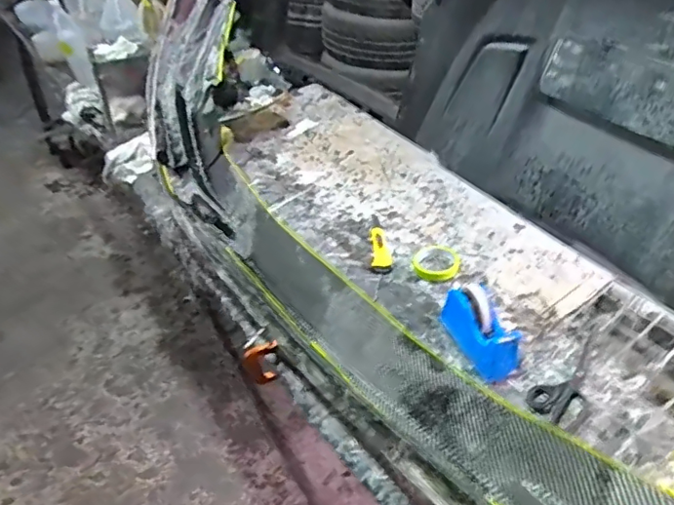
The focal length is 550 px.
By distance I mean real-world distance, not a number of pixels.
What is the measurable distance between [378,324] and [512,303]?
28.1 cm

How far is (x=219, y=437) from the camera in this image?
181.8 centimetres

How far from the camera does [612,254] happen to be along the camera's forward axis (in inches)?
69.40

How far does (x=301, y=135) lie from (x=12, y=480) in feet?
4.728

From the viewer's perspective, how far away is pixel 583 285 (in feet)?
3.409

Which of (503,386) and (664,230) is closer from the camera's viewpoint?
(503,386)

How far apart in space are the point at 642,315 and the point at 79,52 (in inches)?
86.84

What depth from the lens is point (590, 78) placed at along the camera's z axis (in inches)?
68.22

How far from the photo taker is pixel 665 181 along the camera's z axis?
163.8 cm

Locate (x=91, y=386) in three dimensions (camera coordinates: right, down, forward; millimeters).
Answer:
(-941, 516, 2215)

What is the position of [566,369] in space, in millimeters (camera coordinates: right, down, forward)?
(383, 195, 897)

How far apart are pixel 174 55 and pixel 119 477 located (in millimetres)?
1256

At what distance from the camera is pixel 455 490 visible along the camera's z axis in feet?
2.248

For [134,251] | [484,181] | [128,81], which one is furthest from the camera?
[134,251]

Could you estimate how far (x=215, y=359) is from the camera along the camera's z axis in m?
2.000

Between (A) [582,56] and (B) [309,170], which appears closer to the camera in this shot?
(B) [309,170]

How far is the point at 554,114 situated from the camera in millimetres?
1879

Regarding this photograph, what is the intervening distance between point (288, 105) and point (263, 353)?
1021 mm

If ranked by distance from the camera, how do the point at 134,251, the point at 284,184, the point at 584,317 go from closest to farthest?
the point at 584,317 < the point at 284,184 < the point at 134,251

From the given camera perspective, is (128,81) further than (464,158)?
No

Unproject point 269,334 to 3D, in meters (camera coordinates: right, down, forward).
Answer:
(-0.114, 0.142, 0.965)

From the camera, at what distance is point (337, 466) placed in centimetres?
164.2

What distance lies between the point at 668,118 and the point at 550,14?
1.726ft
